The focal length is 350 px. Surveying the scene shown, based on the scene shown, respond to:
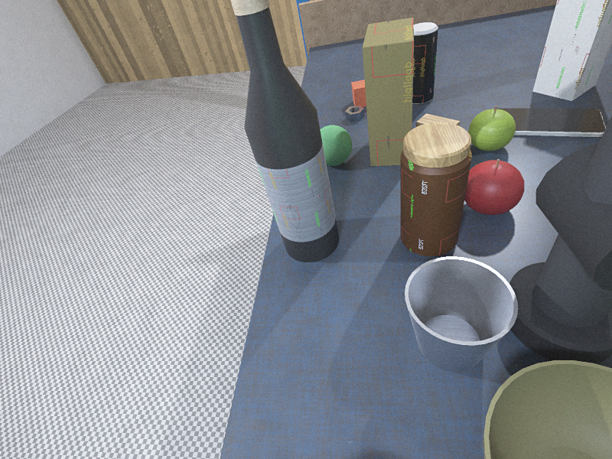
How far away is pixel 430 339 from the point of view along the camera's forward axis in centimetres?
28.8

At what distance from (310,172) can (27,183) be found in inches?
104.34

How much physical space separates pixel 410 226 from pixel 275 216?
0.524 ft

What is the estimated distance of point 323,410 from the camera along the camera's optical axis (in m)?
0.328

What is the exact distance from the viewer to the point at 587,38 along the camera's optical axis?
1.773 ft

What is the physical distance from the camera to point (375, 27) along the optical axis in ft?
1.633

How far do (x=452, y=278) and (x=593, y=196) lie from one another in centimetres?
13.5

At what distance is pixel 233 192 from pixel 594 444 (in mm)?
1650

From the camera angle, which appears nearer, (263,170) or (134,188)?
(263,170)

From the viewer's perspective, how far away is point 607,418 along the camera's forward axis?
0.266 metres

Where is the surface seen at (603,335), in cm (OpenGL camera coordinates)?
(25.2, -8.9, -29.5)

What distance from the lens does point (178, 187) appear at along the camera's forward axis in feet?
6.234

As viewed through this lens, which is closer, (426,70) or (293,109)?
(293,109)

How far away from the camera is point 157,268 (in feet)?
4.855

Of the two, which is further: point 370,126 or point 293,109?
point 370,126

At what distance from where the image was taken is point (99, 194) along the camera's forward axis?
2.000 meters

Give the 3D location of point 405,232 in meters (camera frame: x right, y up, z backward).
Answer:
(0.121, -0.004, -0.421)
